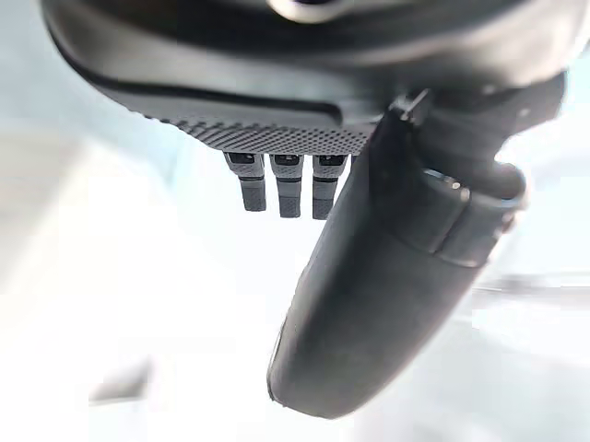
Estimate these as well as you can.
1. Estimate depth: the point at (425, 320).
approximately 6.1 cm
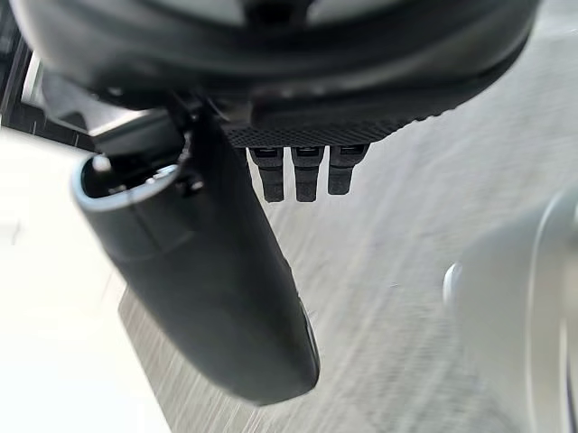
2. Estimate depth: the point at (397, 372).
approximately 57.7 cm
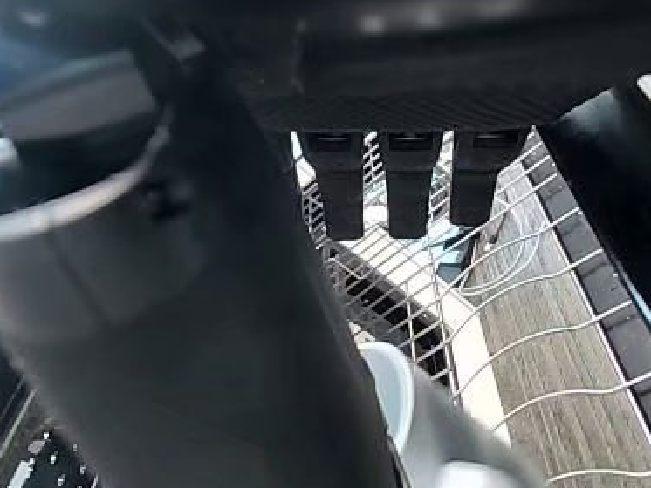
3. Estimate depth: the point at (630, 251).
approximately 9.2 cm
